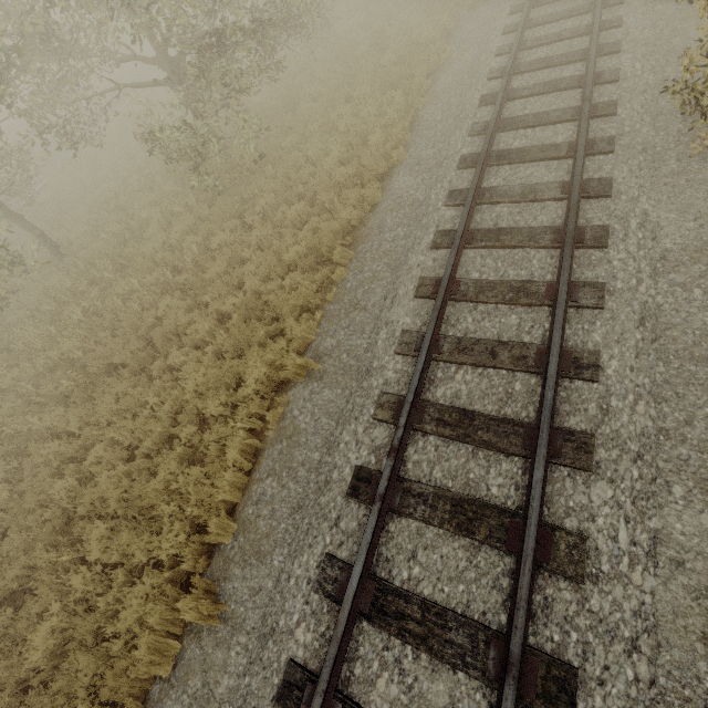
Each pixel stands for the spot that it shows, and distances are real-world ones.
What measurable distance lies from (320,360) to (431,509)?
2.88 m

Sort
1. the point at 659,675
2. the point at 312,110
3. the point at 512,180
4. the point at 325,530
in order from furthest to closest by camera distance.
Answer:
the point at 312,110 > the point at 512,180 > the point at 325,530 > the point at 659,675

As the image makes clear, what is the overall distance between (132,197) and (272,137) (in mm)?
5178

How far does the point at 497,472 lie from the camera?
155 inches

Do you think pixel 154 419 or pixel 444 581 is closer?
pixel 444 581

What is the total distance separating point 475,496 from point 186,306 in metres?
7.53

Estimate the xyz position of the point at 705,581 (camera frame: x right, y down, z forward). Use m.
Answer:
(3.07, 1.99, 3.09)

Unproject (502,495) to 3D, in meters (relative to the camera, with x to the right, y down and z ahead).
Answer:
(1.61, 1.52, 3.82)

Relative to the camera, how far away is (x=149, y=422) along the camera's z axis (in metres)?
6.77

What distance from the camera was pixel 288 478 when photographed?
195 inches

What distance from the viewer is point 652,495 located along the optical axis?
3494 millimetres

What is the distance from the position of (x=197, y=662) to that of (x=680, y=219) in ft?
27.6

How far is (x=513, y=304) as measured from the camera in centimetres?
492

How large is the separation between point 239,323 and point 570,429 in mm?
5933

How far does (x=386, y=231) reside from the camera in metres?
6.88

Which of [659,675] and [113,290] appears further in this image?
[113,290]

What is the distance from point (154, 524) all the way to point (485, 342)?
607 cm

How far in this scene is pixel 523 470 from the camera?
3867 millimetres

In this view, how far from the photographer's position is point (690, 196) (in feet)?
16.5

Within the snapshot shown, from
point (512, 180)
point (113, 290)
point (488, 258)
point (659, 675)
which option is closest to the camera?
point (659, 675)

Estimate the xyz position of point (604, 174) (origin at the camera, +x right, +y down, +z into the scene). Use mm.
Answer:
(3932, -2821, 5555)

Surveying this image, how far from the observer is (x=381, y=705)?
3.30 meters

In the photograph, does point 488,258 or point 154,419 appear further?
point 154,419
